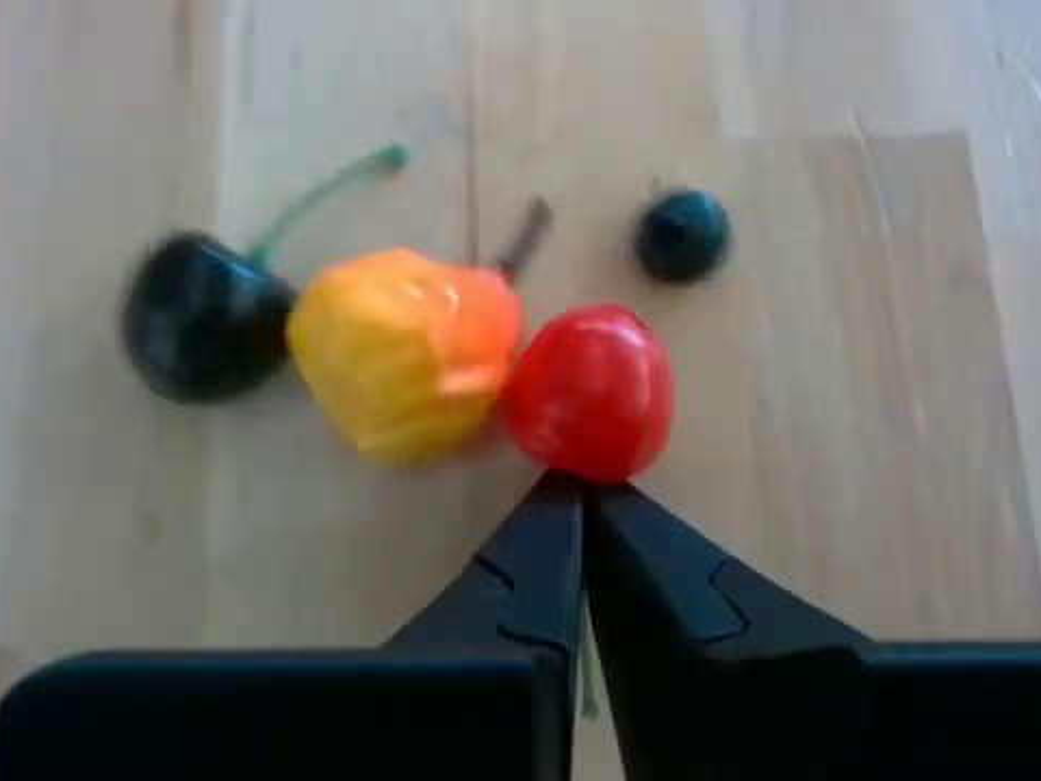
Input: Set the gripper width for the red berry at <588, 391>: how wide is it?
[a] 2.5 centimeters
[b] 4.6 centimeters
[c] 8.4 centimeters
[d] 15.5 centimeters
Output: [a] 2.5 centimeters
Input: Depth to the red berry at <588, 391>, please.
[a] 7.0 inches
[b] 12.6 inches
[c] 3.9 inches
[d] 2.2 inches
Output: [c] 3.9 inches
